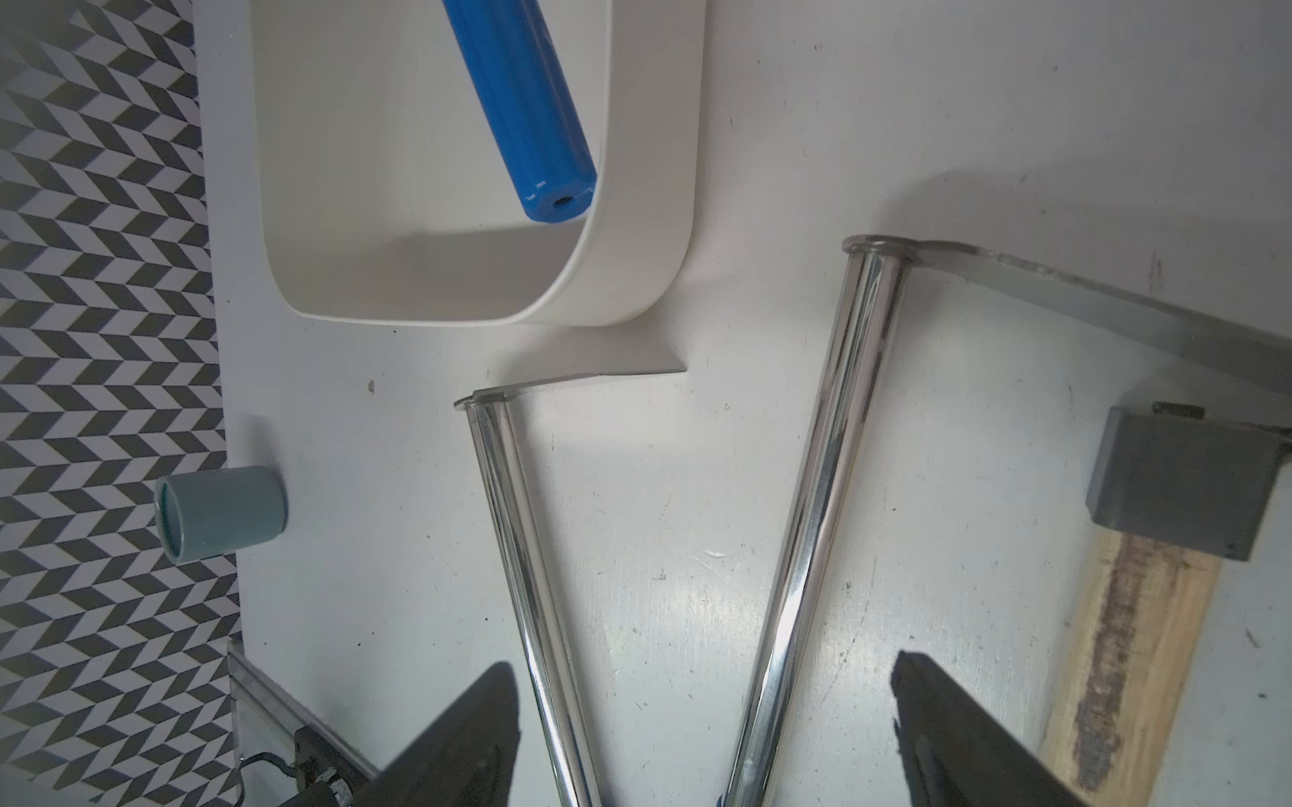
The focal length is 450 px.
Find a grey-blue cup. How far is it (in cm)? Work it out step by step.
Pixel: (222, 511)
Endpoints: (212, 470), (229, 552)
Size in pixels = √((229 − 212)² + (552 − 470)²) = 84 px
Actual size ≈ 7.3 cm
Depth = focal length × actual size / size in pixels = 450 × 7.3 / 84 = 39.1 cm
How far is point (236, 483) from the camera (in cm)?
41.8
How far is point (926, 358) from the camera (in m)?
0.167
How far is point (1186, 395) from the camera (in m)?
0.134
